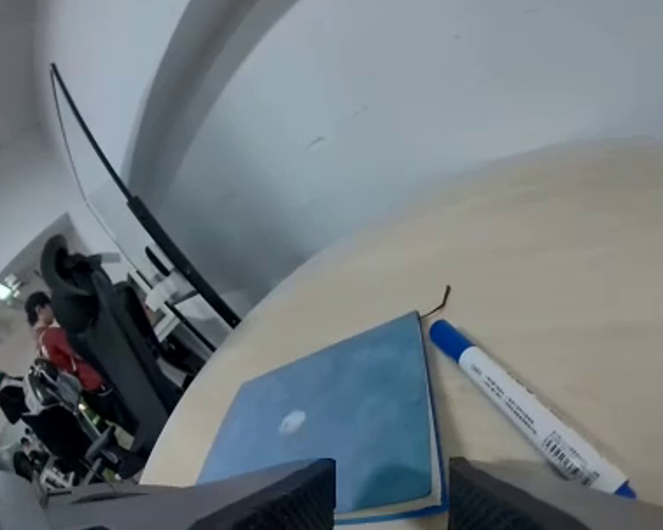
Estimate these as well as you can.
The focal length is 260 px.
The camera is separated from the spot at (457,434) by 106 millimetres.
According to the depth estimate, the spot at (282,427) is 178 millimetres from the camera.
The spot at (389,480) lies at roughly 95 millimetres from the camera.
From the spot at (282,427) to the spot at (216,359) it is 342 millimetres.
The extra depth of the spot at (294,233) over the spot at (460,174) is 531 millimetres.
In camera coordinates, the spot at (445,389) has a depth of 135 millimetres.
